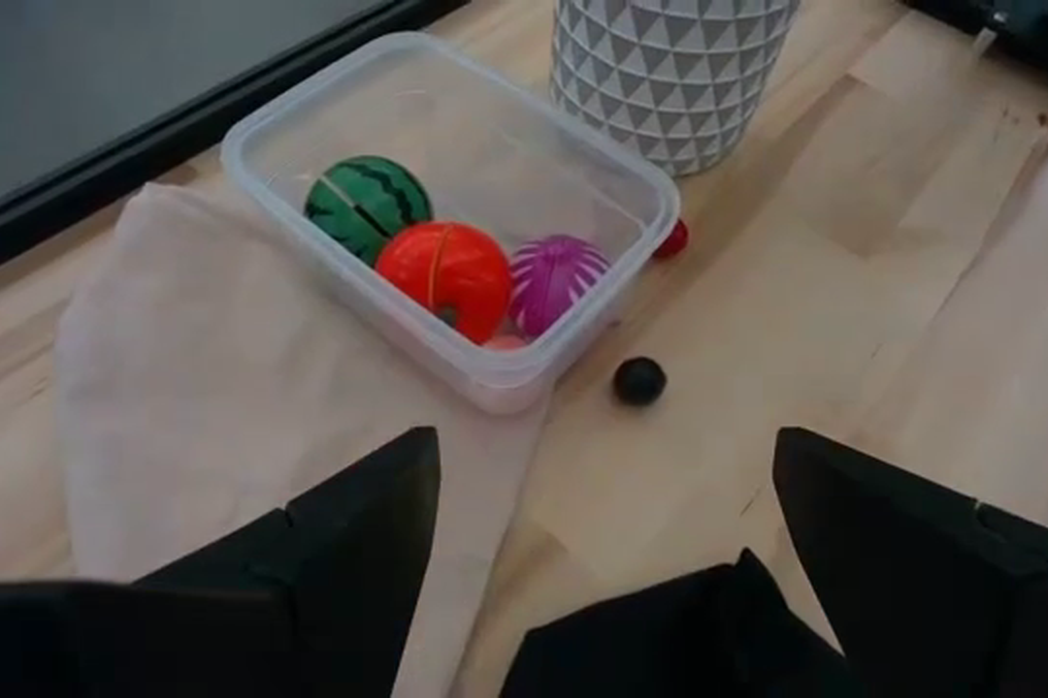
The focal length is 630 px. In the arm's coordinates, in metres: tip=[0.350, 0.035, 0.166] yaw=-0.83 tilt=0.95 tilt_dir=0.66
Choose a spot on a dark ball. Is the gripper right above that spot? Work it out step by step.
Dark ball: at (641, 380)
Where the gripper would land: (534, 640)
Error right in the picture: about 0.048 m
Error up in the picture: about 0.113 m
Picture right, in the arm's axes = (cos(yaw), sin(yaw)) = (cos(-0.83), sin(-0.83)) = (0.675, -0.738)
Picture up, in the arm's axes = (-sin(yaw), cos(yaw)) = (0.738, 0.675)
Move = error right * picture right + error up * picture up = 0.048 * (0.675, -0.738) + 0.113 * (0.738, 0.675) = (0.116, 0.041) m
New position = tip + move = (0.350, 0.035) + (0.116, 0.041) = (0.466, 0.076) m
Length of the move = sqrt(0.116^2 + 0.041^2) = 0.123 m
Lined up (within 0.02 m)? 0.123 >= 0.02, so no
